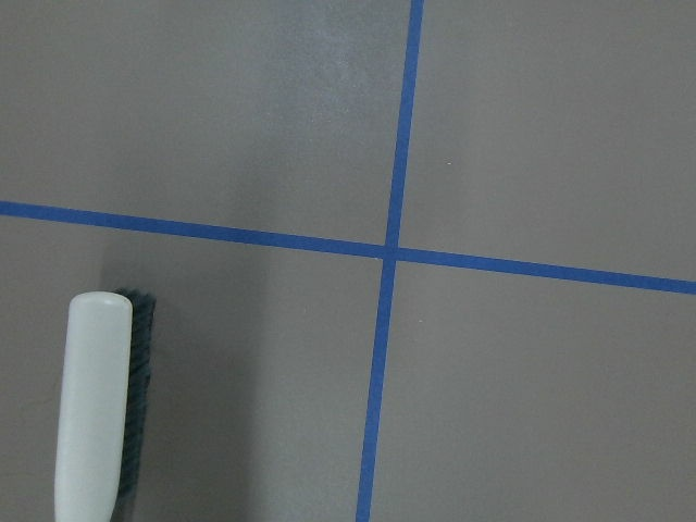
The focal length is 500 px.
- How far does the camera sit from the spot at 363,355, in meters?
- approx. 0.366 meters
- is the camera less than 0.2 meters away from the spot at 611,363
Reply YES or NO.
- NO
